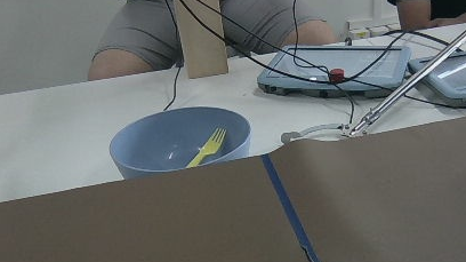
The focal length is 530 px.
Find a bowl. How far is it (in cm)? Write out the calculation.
Position in the image: (161, 142)
Opposite edges: (109, 151), (249, 126)
Size in pixels = √((249 - 109)² + (151 - 126)²) = 142 px
Physical size ≈ 19.6 cm
Depth = focal length × physical size / size in pixels = 530 × 19.6 / 142 = 73.2 cm
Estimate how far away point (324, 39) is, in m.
1.319
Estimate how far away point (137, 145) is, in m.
0.773
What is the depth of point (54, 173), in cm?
88.0
